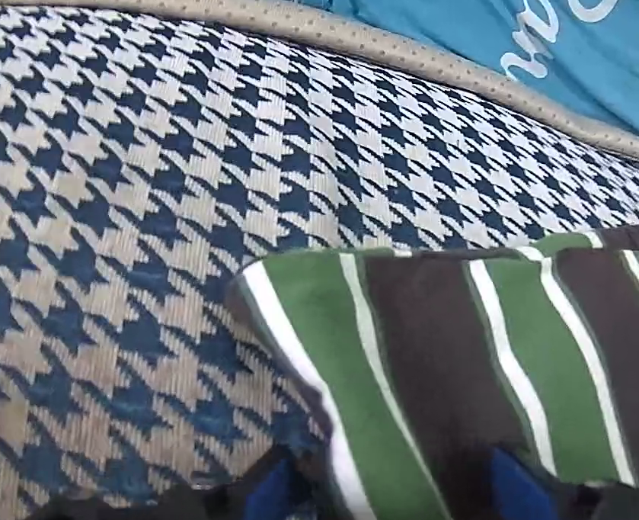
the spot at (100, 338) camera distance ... 16.1 cm
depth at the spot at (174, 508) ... 8.5 cm
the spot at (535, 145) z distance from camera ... 32.9 cm
